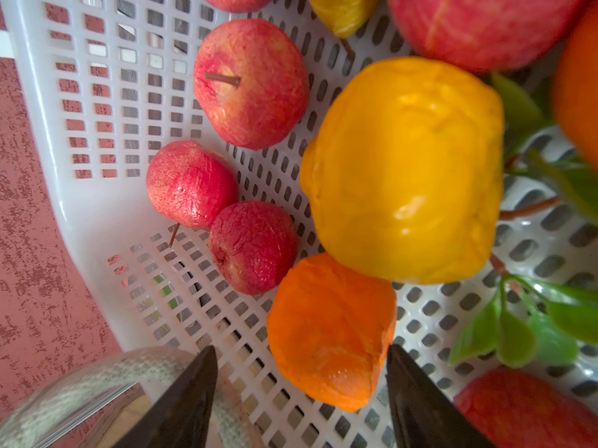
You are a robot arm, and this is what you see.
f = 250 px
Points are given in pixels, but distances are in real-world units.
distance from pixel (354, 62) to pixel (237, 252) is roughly 10.9 centimeters
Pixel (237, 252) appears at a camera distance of 13.9 centimeters.
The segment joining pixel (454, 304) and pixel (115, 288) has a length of 19.5 centimeters.
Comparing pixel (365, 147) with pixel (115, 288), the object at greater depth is pixel (115, 288).
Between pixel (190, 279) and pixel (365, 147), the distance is 15.2 centimeters.
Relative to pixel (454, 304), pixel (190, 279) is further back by 4.8 centimeters.
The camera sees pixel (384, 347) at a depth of 10.6 centimeters.
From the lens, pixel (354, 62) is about 11.9 centimeters away.
